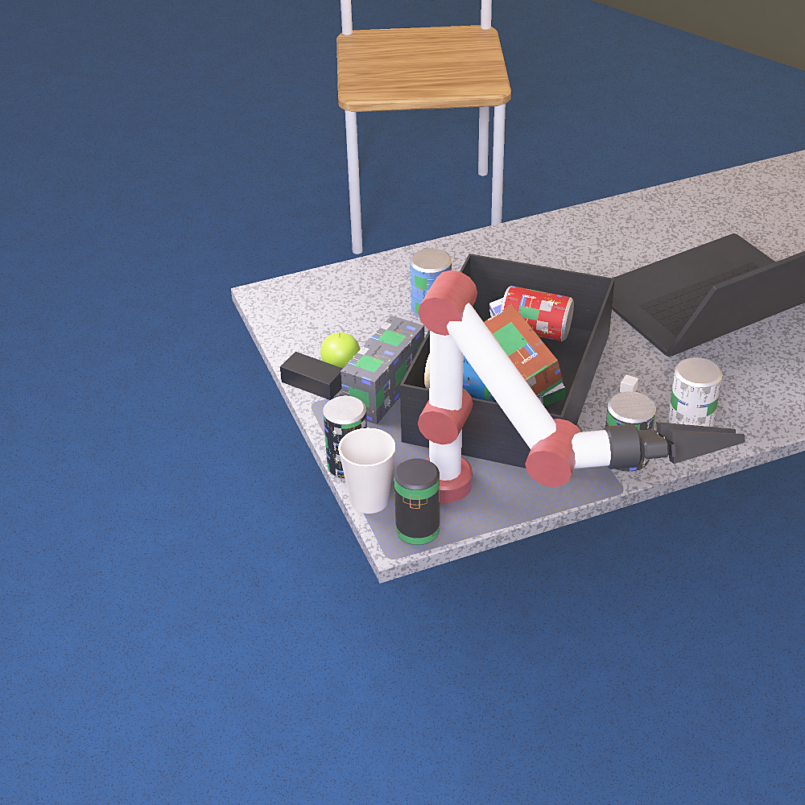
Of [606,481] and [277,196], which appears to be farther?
[277,196]

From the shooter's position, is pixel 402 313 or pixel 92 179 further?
pixel 92 179

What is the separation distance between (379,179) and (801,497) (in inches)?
65.00

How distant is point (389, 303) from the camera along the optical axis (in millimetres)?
2485

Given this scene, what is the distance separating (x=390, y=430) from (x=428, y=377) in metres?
0.132

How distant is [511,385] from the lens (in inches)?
71.94

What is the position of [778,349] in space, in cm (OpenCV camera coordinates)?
(65.3, -9.2, 235.7)

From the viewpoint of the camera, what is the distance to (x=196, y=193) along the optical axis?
396.0cm

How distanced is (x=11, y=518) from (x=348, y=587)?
2.530 feet

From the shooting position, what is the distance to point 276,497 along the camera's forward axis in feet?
9.799

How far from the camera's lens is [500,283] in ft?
7.884

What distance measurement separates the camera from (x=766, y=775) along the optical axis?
242.2cm

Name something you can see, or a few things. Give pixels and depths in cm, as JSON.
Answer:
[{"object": "box", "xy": [311, 375], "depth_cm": 227.2}, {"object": "can", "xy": [417, 501], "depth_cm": 195.4}]

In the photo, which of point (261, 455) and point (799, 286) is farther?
point (261, 455)

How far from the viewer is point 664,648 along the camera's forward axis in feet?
8.680

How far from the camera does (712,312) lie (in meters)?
2.249

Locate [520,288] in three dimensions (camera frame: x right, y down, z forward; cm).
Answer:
(19.5, -18.8, 224.3)

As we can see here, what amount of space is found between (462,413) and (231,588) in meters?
0.976
